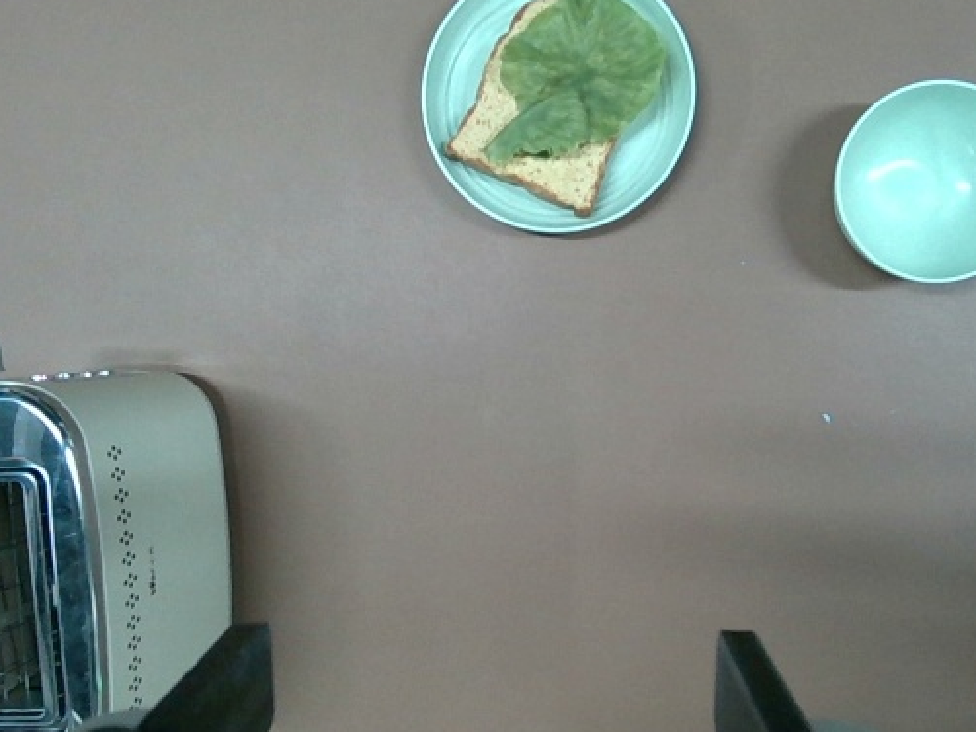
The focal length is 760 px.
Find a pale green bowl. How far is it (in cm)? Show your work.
Location: (937, 166)
Opposite edges: (937, 81), (937, 282)
Apparent size = 282 - 81 = 201 px
Real size ≈ 13.6 cm
Depth = focal length · real size / apparent size = 760 · 13.6 / 201 = 51.4 cm
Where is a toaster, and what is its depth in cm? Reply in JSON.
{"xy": [71, 485], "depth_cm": 43.2}
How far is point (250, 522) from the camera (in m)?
0.609
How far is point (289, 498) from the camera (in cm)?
60.6
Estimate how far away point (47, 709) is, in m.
0.447
